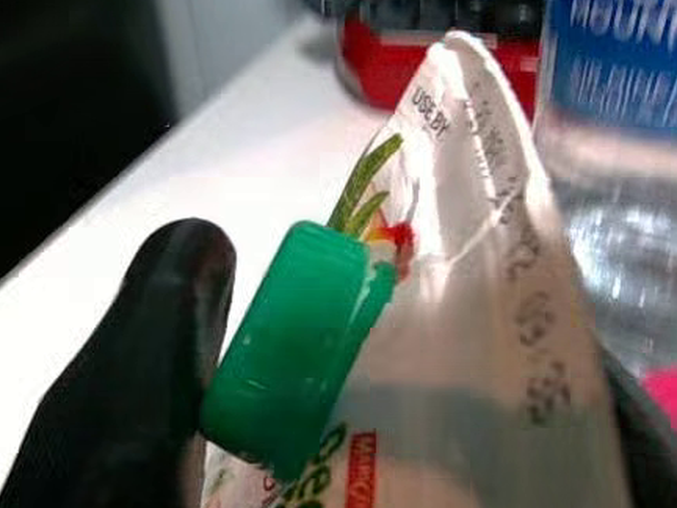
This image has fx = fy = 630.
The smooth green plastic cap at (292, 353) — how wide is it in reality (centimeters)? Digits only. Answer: 1.5
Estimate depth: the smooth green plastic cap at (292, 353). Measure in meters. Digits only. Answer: 0.078
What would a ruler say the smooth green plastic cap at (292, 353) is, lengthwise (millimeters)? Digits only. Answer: 32
